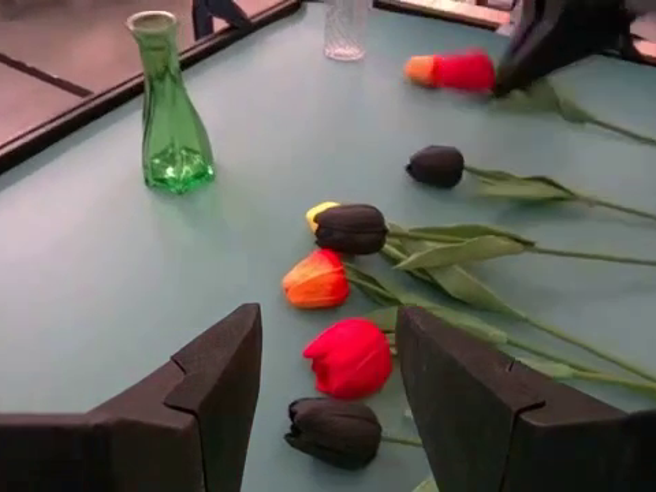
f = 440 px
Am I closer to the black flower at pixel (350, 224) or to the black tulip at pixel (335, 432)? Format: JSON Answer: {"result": "black tulip"}
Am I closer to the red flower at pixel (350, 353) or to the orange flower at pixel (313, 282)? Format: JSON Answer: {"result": "red flower"}
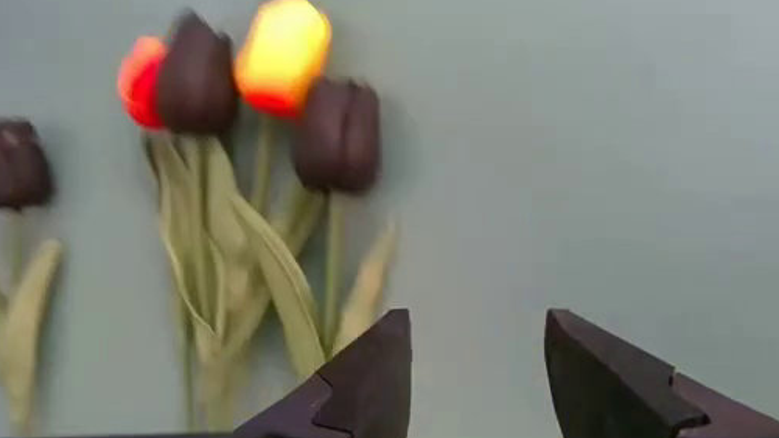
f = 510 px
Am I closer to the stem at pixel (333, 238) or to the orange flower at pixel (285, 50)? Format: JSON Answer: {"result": "stem"}
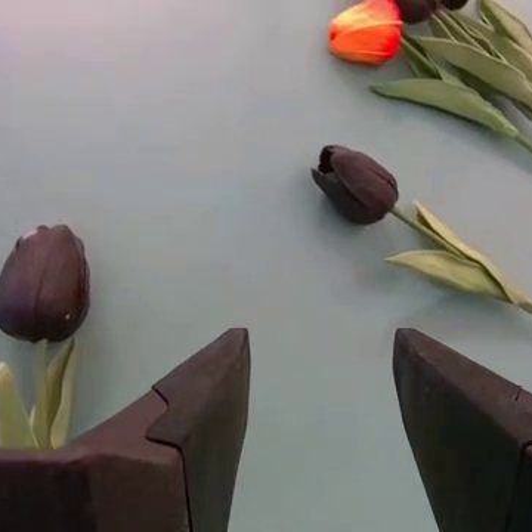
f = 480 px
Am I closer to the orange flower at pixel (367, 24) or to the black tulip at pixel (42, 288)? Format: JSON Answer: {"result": "black tulip"}
